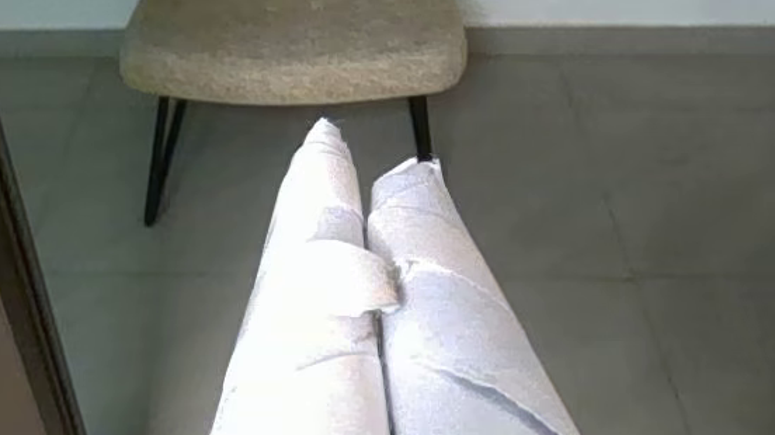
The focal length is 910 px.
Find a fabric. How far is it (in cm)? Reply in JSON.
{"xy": [266, 27], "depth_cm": 167.8}
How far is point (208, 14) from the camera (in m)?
1.710
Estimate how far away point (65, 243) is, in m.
1.836
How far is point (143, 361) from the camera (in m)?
1.616
